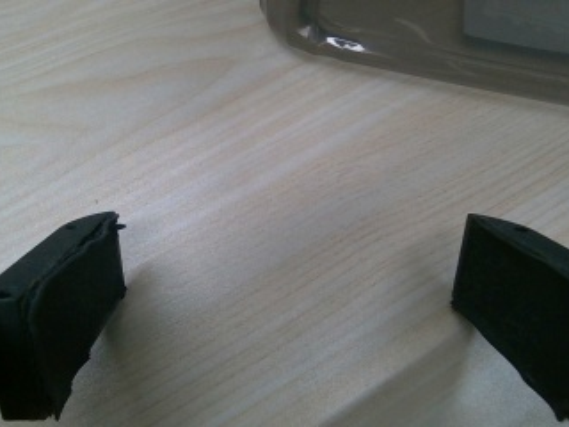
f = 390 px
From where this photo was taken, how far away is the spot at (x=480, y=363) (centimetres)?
About 9.6 cm

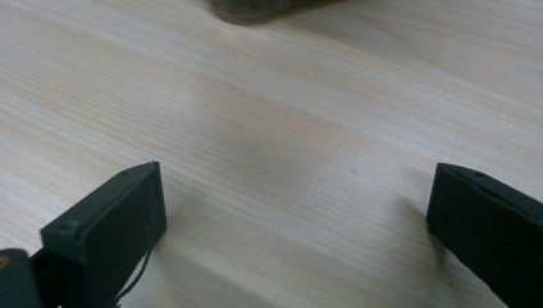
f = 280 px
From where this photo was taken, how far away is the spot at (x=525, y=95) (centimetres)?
About 12.3 cm

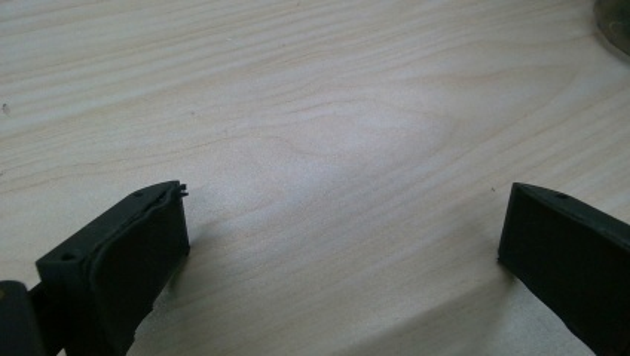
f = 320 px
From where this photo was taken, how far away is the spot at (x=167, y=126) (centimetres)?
About 11.5 cm

